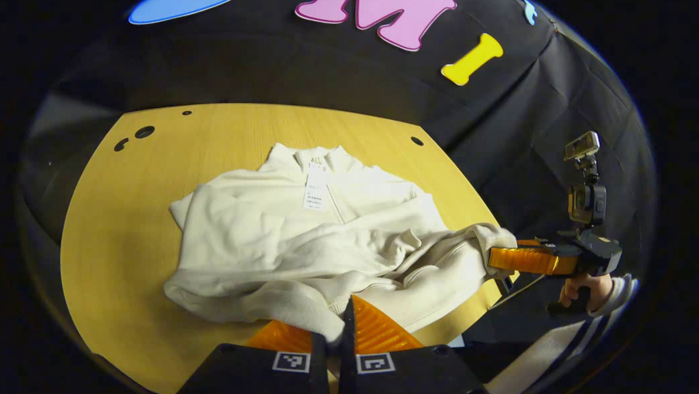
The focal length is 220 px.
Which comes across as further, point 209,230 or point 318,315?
point 209,230

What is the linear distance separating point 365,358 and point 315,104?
657 millimetres

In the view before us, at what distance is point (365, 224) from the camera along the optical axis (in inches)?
14.54

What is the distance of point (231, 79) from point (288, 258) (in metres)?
0.499

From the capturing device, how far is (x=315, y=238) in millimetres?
331

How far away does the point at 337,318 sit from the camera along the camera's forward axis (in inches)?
3.90

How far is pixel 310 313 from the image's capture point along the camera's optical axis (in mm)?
99

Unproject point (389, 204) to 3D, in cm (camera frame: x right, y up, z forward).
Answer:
(8.3, -1.6, 43.4)

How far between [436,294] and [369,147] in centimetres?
47.7

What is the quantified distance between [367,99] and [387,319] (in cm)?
66.7

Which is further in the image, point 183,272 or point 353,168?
point 353,168

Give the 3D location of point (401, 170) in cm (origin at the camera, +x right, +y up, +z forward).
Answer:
(13.9, 8.1, 55.8)

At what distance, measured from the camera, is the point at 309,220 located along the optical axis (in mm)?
358

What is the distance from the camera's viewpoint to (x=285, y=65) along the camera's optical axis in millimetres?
418

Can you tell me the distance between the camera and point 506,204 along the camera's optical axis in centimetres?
76.2

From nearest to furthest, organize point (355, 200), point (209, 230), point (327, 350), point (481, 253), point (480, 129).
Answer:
1. point (327, 350)
2. point (481, 253)
3. point (209, 230)
4. point (355, 200)
5. point (480, 129)

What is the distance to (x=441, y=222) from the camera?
449 mm

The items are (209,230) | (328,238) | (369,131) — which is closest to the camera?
(209,230)

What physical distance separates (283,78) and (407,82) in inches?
14.58

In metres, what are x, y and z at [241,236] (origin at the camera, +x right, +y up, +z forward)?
(-0.163, -0.068, 0.290)

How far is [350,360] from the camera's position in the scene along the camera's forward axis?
63mm

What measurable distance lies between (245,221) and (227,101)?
16.64 inches

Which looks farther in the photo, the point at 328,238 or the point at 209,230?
the point at 328,238
